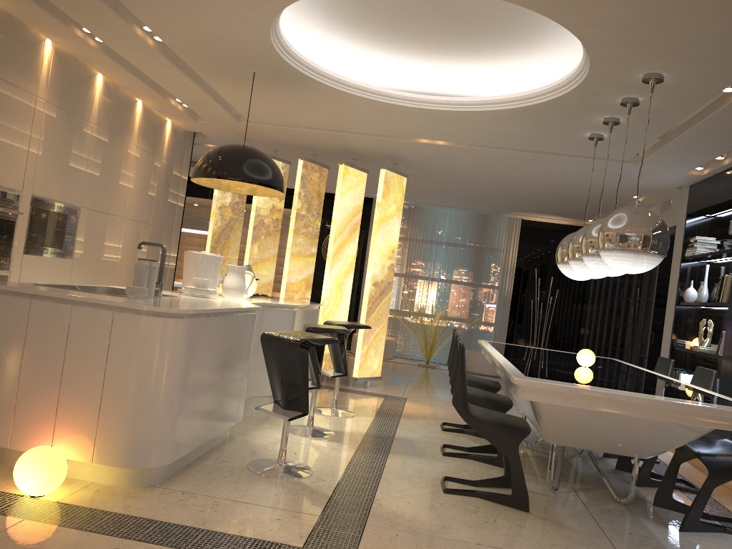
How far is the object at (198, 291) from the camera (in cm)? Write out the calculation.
Endpoints: (181, 290), (219, 293)
True size ≈ 26.9 cm
Size in the image = √((219 - 181)² + (293 - 290)²) = 38 px
Focal length ≈ 630 px
Distance from the camera = focal length × true size / size in the image = 630 × 26.9 / 38 = 446.0 cm
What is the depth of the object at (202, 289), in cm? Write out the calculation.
Endpoints: (183, 287), (217, 290)
True size ≈ 24.0 cm
Size in the image = √((217 - 183)² + (290 - 287)²) = 34 px
Distance from the camera = focal length × true size / size in the image = 630 × 24.0 / 34 = 444.7 cm
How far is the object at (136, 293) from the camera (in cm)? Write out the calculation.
Endpoints: (125, 291), (147, 293)
True size ≈ 11.6 cm
Size in the image = √((147 - 125)² + (293 - 291)²) = 22 px
Distance from the camera = focal length × true size / size in the image = 630 × 11.6 / 22 = 332.2 cm
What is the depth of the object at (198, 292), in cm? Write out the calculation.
Endpoints: (181, 291), (218, 293)
True size ≈ 25.9 cm
Size in the image = √((218 - 181)² + (293 - 291)²) = 37 px
Distance from the camera = focal length × true size / size in the image = 630 × 25.9 / 37 = 441.0 cm
